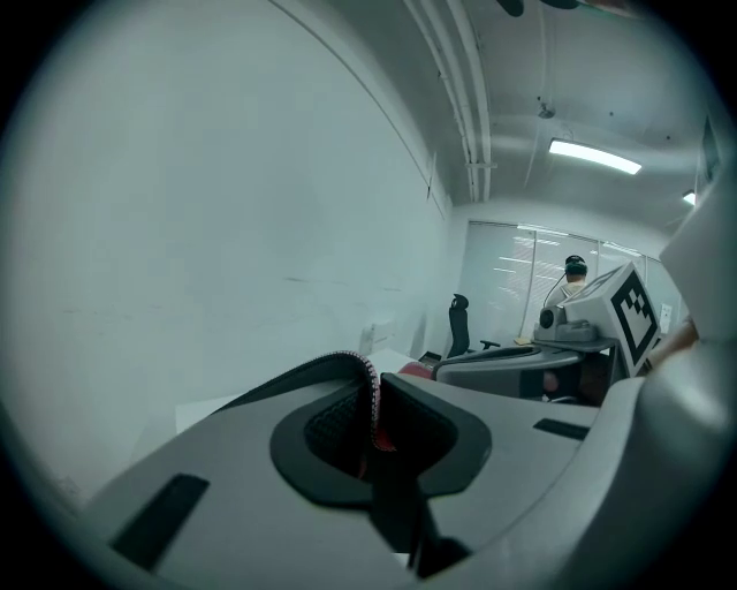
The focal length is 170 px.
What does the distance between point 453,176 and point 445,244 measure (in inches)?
51.62

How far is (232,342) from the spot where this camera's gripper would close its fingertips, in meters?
0.563

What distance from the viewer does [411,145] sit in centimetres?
116.8

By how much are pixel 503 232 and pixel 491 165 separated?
120.0 cm

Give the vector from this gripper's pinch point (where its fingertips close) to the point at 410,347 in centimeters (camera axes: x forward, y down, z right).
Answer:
(186.7, 60.6, 46.8)

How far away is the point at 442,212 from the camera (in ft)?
7.097

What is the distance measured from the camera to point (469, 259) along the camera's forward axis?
2.599m

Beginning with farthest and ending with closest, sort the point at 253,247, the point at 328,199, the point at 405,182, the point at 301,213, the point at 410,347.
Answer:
the point at 410,347
the point at 405,182
the point at 328,199
the point at 301,213
the point at 253,247

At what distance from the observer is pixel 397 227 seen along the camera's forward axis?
120.4cm

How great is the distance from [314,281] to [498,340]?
2.999 meters

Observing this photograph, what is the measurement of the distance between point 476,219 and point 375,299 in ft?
8.300

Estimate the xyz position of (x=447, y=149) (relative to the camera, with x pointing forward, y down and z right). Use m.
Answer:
(2.022, -2.117, 1.141)

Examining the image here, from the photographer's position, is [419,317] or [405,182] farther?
[419,317]

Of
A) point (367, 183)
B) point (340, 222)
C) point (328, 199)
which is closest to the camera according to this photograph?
point (328, 199)

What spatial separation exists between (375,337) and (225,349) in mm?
821

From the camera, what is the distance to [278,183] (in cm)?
48.1

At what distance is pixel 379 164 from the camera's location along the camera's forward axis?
2.934 feet

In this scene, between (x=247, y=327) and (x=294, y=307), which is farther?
(x=294, y=307)

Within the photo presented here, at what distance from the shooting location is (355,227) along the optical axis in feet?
2.753

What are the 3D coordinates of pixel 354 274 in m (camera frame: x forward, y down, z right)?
(0.898, -0.089, -0.084)

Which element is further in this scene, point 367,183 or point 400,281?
point 400,281

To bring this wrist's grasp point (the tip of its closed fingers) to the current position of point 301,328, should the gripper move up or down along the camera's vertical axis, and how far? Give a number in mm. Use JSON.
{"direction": "down", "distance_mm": 98}

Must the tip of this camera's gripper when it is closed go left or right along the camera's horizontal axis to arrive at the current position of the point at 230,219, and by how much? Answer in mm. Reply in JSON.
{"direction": "left", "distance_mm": 402}

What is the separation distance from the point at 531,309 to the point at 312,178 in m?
3.277

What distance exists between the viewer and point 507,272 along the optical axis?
2.345m

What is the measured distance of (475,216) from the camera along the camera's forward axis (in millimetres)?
2506

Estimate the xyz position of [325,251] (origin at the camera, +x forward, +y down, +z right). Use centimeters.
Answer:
(71.5, -17.1, -19.1)
